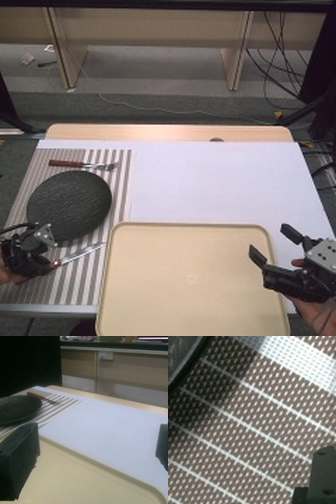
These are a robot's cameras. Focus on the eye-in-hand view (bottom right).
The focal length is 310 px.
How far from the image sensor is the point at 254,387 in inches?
4.85

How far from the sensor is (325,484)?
0.236 feet

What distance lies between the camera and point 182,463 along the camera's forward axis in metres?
0.131

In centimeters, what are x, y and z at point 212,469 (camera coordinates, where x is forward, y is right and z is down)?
(12.8, -1.4, 1.9)

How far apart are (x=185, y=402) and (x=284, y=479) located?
4.8cm

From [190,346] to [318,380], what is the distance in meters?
0.044

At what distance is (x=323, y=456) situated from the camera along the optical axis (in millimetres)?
89

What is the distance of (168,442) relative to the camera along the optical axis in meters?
0.133

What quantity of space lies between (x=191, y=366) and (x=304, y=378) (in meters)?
0.039

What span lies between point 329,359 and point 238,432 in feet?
0.146

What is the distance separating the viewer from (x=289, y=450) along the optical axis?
0.389ft

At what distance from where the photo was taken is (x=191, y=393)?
13.1cm

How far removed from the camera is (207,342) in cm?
10.6

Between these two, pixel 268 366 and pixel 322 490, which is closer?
pixel 322 490

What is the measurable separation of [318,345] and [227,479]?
0.204 feet

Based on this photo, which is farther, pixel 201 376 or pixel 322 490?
pixel 201 376

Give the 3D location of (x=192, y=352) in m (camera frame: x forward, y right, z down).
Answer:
(0.105, -0.017, -0.020)

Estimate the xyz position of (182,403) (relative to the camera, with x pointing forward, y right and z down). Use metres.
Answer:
(0.131, -0.025, -0.006)

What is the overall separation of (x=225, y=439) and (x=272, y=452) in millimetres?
19

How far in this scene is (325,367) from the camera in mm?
115
